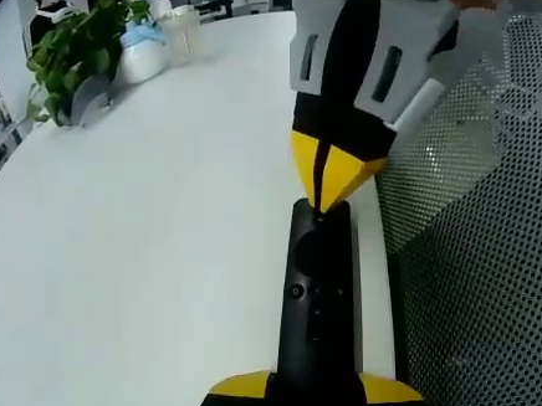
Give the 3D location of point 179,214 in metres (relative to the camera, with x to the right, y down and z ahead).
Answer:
(-0.074, 0.007, 0.203)

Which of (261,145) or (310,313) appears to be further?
(261,145)

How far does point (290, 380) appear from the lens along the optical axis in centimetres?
9.7

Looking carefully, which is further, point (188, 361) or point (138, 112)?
point (138, 112)

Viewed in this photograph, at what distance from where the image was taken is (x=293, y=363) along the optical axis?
107 mm

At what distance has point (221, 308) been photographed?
147 millimetres

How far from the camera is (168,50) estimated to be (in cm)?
48.5

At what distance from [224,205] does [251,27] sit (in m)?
0.746

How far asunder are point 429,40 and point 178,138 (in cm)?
26.4

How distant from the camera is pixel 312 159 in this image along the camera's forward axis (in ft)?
0.487

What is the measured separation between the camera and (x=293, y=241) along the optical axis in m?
0.162

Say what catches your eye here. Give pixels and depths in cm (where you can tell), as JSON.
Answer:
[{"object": "white tabletop", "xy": [128, 273], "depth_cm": 17.3}, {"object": "potted plant", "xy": [80, 49]}, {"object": "remote control", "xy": [317, 335], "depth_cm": 11.9}]

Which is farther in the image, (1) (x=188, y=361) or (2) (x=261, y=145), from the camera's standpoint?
(2) (x=261, y=145)

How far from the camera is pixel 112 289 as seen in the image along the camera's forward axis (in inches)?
6.55

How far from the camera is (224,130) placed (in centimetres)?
27.3

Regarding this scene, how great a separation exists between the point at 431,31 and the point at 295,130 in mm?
97

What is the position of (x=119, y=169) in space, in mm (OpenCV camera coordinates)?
(-176, -44, 266)

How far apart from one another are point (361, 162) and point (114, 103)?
1.679 ft
